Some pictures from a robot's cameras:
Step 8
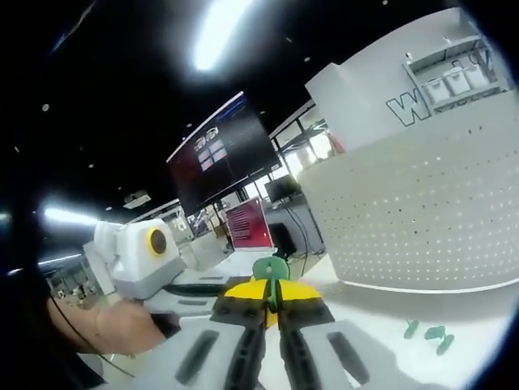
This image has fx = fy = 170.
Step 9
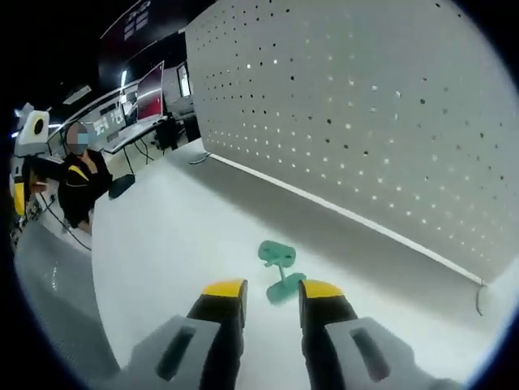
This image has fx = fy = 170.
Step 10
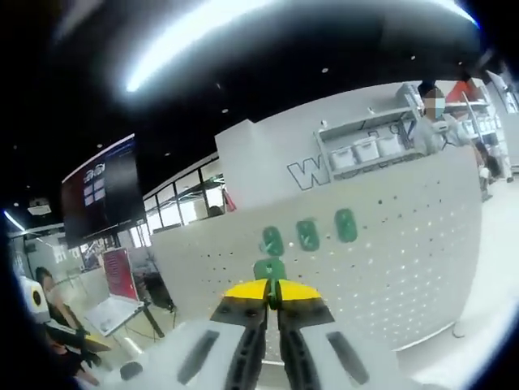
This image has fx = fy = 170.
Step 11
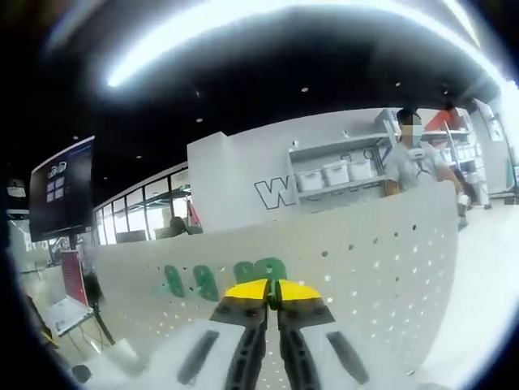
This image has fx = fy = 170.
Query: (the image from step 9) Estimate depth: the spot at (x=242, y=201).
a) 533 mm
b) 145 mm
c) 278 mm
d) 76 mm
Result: c
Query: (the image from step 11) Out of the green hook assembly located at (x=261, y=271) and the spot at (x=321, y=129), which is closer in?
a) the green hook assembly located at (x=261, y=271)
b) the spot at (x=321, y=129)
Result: a
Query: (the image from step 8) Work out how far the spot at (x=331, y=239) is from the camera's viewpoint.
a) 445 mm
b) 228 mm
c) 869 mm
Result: a
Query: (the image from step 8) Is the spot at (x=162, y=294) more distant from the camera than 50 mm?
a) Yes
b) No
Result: a
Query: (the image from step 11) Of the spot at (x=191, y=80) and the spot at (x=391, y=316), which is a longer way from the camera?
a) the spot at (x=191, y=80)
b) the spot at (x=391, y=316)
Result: a
